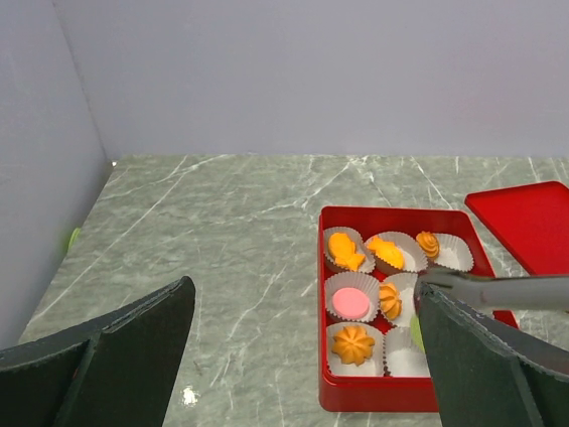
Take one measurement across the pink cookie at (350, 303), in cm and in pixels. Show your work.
Actual size ≈ 4.3 cm
Endpoints: (332, 303), (369, 303)
Size in the image = 369 − 332 = 37 px
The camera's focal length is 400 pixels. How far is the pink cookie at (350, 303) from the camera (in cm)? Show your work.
Depth = focal length × actual size / size in the image = 400 × 4.3 / 37 = 46.5 cm
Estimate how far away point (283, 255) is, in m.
0.539
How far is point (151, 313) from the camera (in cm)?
11.3
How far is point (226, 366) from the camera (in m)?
0.414
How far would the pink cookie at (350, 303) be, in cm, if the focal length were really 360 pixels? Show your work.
Depth = focal length × actual size / size in the image = 360 × 4.3 / 37 = 41.8 cm
